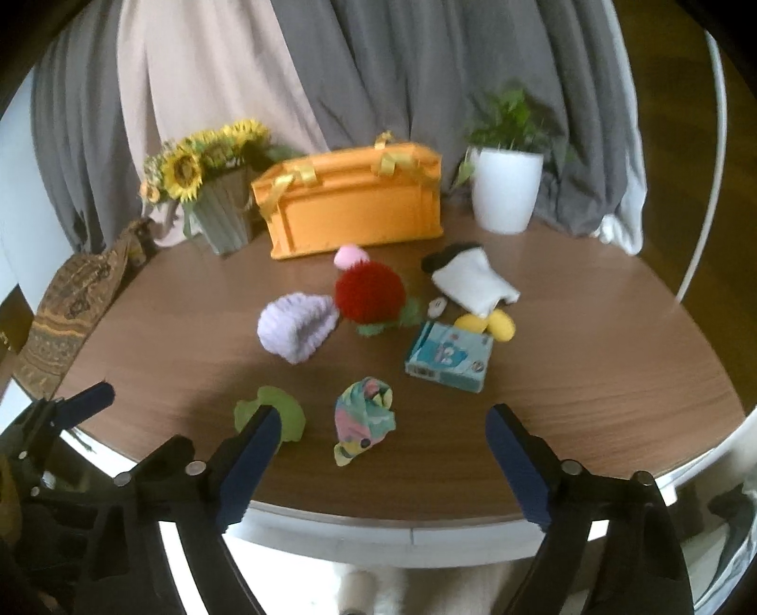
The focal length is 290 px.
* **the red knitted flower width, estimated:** 3 inches
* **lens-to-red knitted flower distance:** 11 inches
